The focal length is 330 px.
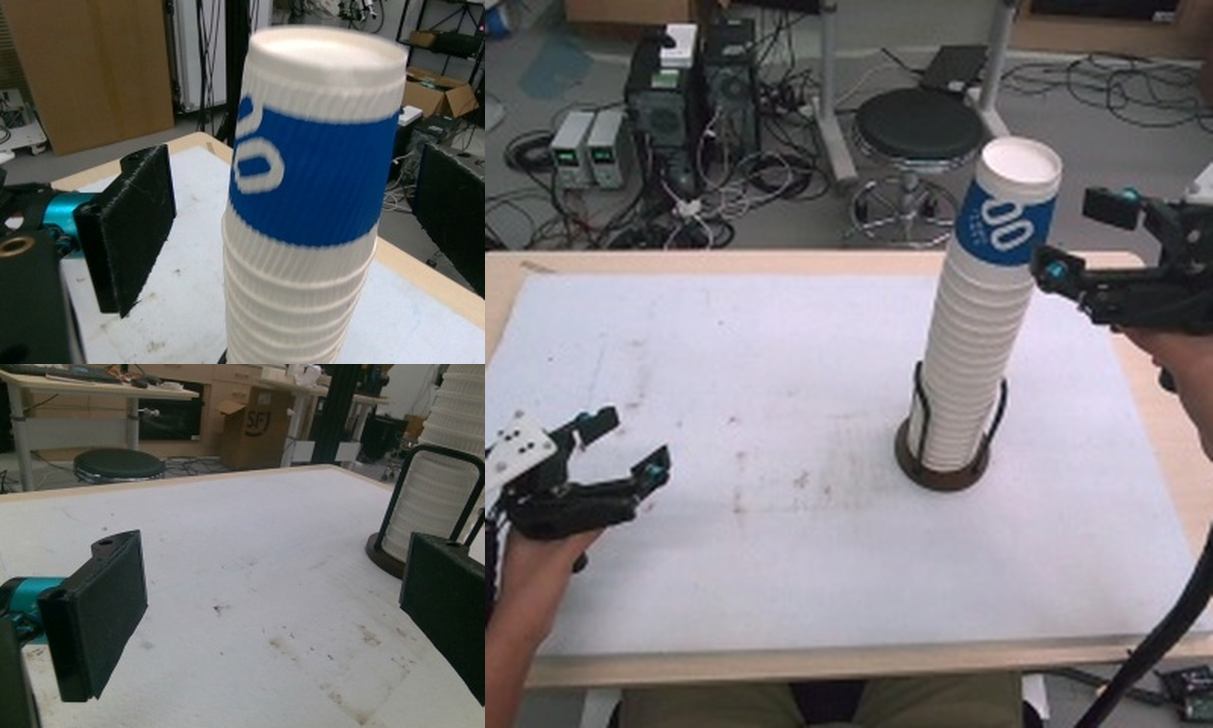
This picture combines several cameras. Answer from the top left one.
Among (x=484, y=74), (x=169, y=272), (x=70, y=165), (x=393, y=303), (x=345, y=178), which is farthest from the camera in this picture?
(x=484, y=74)

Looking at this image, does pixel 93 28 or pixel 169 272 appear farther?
pixel 93 28

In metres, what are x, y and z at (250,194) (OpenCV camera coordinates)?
(0.004, 0.005, 0.129)

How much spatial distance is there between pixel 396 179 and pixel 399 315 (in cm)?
159.2

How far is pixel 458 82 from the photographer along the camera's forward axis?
2.461m

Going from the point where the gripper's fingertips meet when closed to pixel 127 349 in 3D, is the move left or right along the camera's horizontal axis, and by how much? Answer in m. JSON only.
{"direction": "left", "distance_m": 0.155}

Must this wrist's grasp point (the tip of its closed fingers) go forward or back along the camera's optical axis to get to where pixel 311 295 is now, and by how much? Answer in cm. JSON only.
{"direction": "forward", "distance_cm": 2.8}

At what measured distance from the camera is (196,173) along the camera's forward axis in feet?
2.362

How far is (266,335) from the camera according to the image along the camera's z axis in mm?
163

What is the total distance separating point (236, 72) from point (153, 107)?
817 mm

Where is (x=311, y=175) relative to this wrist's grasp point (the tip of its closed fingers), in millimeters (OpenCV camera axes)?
(6, -9, 1)

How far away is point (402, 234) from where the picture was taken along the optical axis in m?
1.684

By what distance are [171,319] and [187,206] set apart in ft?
0.756

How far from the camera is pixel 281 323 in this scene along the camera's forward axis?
0.153 meters

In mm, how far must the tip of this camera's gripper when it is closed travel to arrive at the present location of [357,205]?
26

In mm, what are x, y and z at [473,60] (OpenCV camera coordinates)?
(1905, -1008, 2554)

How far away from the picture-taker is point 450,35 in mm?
2475

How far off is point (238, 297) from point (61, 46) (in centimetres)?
195.5

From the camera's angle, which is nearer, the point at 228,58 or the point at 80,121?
the point at 228,58

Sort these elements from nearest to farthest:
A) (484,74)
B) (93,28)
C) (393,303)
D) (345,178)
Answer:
(345,178) < (393,303) < (93,28) < (484,74)

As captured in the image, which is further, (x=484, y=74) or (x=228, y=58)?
(x=484, y=74)

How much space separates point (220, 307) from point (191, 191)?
10.65 inches

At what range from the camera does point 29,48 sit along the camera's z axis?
1.674 metres

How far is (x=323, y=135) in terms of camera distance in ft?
0.346

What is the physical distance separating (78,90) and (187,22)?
2.385 ft

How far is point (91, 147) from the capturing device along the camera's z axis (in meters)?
2.090

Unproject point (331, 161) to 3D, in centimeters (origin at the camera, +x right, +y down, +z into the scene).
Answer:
(3.0, -0.7, 10.9)
